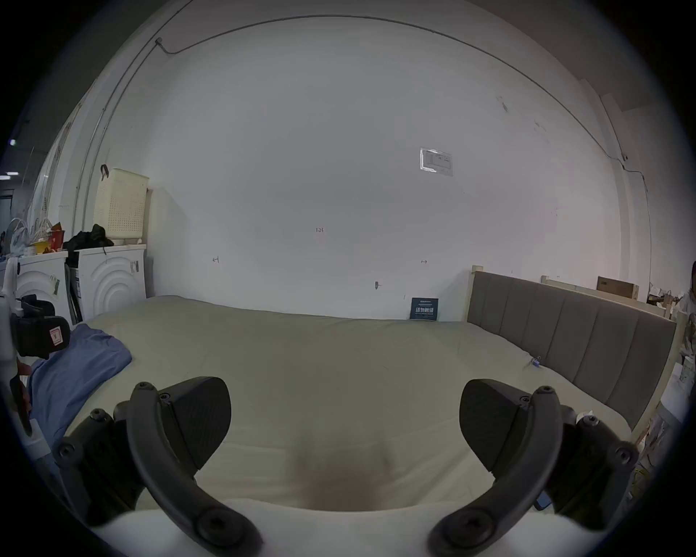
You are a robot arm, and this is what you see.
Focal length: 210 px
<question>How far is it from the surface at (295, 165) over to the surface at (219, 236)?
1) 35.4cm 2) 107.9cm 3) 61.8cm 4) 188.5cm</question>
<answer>3</answer>
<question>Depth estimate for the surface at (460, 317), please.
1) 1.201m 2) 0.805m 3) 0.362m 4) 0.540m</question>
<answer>1</answer>
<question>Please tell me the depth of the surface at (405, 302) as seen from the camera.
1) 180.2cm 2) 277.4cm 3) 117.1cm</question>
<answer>3</answer>
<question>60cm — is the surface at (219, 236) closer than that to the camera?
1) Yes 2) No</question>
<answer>2</answer>
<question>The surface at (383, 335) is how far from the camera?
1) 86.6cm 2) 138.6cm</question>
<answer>1</answer>
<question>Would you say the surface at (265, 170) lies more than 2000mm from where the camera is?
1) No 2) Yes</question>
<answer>1</answer>
